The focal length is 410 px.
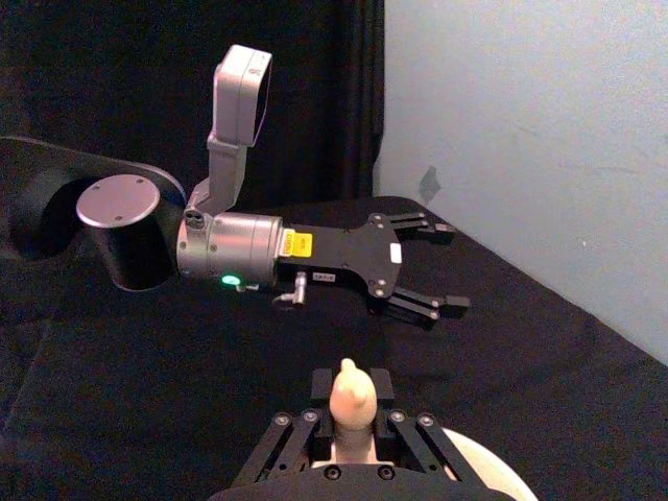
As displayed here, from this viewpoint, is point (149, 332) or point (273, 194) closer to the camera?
point (149, 332)

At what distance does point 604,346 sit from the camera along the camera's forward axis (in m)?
0.427

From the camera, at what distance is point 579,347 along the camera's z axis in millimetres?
426

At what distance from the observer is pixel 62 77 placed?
0.707m

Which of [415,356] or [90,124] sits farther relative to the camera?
[90,124]

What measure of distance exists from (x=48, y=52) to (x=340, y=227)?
574mm

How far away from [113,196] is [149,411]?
0.587ft

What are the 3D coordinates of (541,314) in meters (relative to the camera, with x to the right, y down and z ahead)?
(0.245, 0.075, 0.477)

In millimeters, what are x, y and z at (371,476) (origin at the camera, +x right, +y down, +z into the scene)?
(9, 53, 96)

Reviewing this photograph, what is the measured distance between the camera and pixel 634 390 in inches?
14.62

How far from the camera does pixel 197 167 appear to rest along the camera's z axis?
0.847m

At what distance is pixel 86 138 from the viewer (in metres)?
0.756

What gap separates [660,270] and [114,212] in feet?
1.633

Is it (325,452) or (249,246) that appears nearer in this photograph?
(325,452)

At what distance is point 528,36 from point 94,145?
29.20 inches

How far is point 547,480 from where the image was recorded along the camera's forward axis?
0.968ft

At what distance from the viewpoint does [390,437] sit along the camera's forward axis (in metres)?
0.130

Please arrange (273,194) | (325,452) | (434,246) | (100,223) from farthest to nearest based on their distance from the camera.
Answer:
(273,194)
(434,246)
(100,223)
(325,452)

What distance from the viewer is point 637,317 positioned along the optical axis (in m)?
0.434

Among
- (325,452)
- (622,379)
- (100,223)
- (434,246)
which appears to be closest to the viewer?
(325,452)

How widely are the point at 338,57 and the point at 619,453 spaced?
0.811 meters

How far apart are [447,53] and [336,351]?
1.722 feet

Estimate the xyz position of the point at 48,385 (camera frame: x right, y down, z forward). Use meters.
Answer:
(-0.253, 0.121, 0.363)
